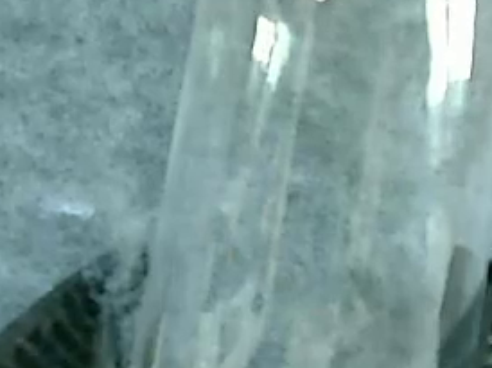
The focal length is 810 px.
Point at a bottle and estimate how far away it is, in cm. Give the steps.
Position in the image: (318, 257)
Edges: (175, 130), (490, 191)
Size in the image = sqrt((490 - 175)**2 + (191 - 130)**2) = 321 px
Actual size ~ 5.4 cm
Distance = focal length * actual size / size in the image = 810 * 5.4 / 321 = 13.6 cm
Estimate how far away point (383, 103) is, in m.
0.137
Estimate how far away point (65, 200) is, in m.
0.119
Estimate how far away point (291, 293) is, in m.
0.134
